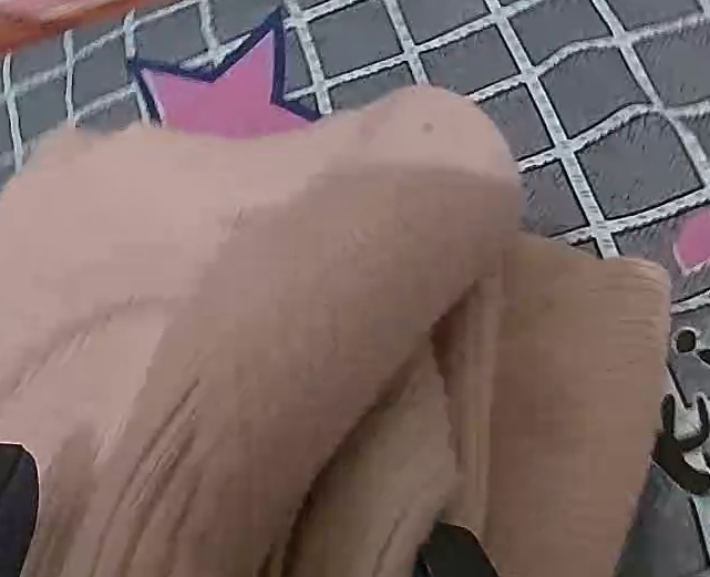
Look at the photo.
Prompt: depth of the spot at pixel column 682, row 240
Reply in plain English.
Response: I'd estimate 7.6 inches.

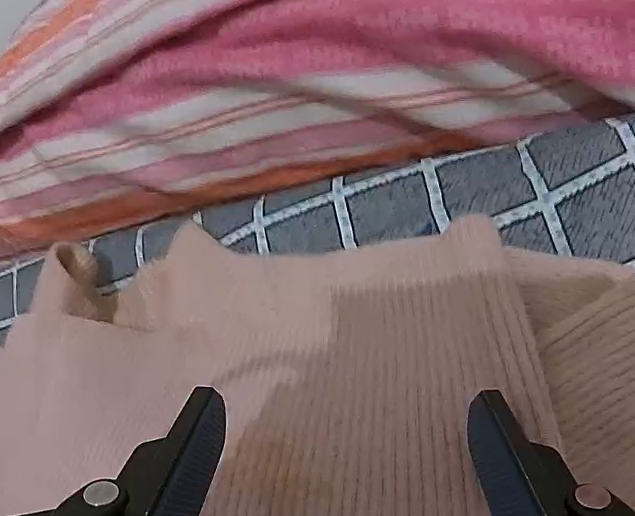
Prompt: depth of the spot at pixel column 415, row 12
Reply in plain English.
Response: I'd estimate 7.6 inches.

